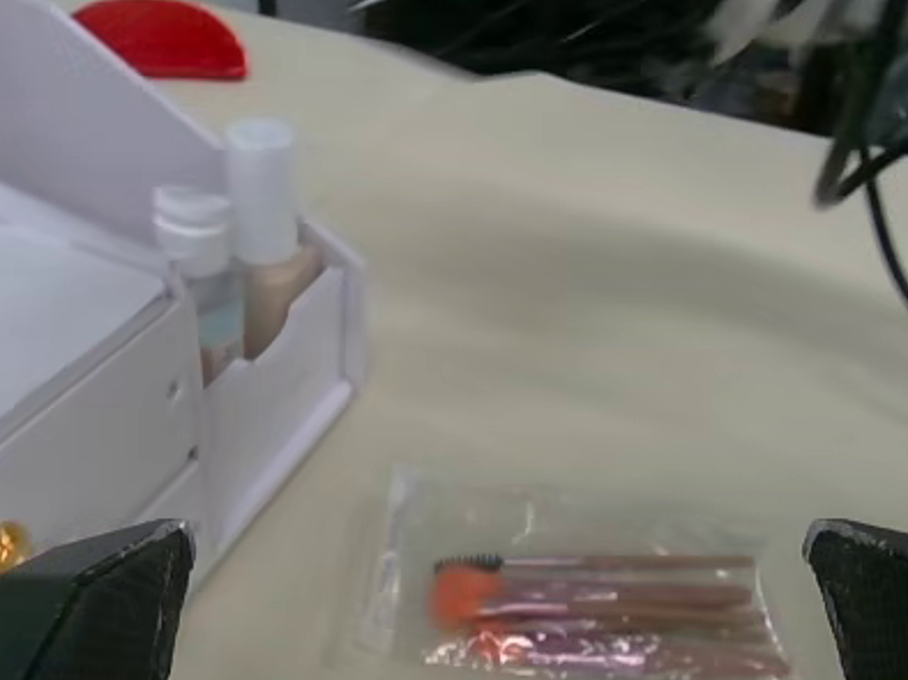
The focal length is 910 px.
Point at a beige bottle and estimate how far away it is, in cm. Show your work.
Location: (284, 263)
Endpoints: (265, 120), (286, 320)
Span in pixels = sqrt((286 - 265)**2 + (320 - 120)**2) = 201 px
True span ~ 7.0 cm
Depth = focal length * true span / span in pixels = 910 * 7.0 / 201 = 31.7 cm
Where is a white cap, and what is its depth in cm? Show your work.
Location: (259, 146)
Endpoints: (258, 119), (267, 264)
Span in pixels = sqrt((267 - 258)**2 + (264 - 119)**2) = 145 px
True span ~ 5.1 cm
Depth = focal length * true span / span in pixels = 910 * 5.1 / 145 = 32.0 cm
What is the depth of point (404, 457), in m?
0.379
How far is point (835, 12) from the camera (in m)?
0.223
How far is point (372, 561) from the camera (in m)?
0.336
